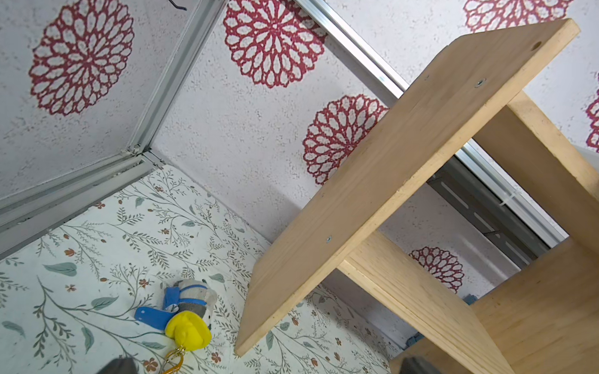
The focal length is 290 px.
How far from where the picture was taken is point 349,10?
592 mm

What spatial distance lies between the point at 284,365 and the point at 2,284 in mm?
364

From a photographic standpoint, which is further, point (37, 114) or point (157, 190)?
point (157, 190)

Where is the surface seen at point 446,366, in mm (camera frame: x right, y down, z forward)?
(282, 327, 558)

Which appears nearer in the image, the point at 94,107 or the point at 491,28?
the point at 94,107

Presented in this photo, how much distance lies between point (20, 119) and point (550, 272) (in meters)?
0.81

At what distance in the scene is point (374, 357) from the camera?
60.7 cm

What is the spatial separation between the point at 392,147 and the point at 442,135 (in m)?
0.09

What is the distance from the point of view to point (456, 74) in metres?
0.37

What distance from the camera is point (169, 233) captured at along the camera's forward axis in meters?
0.48

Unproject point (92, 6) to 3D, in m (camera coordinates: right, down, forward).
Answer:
(-0.240, -0.195, 0.331)

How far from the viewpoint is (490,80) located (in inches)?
11.82

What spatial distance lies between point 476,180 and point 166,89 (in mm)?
658

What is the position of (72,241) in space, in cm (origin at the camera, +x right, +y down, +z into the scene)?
(-29.3, 6.7, 34.7)

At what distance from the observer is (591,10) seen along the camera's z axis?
561mm

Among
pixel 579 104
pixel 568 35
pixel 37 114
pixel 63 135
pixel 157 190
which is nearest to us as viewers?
pixel 568 35

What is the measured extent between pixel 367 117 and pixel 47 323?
0.61 meters

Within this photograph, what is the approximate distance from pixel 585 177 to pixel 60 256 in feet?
1.85

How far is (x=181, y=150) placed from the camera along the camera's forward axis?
2.295 feet

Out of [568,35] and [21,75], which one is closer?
[568,35]

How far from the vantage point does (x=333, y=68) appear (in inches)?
24.43

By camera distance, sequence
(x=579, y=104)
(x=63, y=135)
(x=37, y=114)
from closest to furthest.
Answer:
1. (x=37, y=114)
2. (x=63, y=135)
3. (x=579, y=104)

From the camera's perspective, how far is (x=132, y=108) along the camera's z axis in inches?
20.71
